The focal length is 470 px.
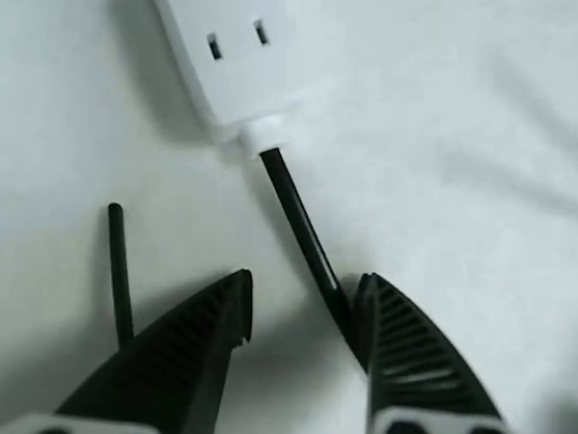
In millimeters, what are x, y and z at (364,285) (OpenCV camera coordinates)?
(20, 18, 128)

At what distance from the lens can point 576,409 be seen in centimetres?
14.4

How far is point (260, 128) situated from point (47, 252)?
73 millimetres

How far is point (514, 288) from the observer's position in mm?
147

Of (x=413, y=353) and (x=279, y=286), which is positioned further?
(x=279, y=286)

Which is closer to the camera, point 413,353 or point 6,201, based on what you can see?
point 413,353

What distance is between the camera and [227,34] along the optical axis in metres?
0.132

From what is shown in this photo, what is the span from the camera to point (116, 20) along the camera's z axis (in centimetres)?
14.8

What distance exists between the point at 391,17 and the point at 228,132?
0.221ft

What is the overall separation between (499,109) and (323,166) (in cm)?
6.0

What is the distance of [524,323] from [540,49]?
8.8 cm

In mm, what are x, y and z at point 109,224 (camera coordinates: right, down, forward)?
(-52, 2, 136)

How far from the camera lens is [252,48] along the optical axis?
0.132m

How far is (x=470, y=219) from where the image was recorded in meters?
0.148

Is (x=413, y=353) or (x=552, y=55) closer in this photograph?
(x=413, y=353)

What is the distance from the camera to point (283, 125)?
5.71 inches

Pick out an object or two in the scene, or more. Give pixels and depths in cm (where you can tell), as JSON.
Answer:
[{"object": "outlet socket", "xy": [228, 35], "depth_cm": 13.2}, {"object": "black cord", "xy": [291, 207]}]

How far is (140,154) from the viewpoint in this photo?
143 millimetres
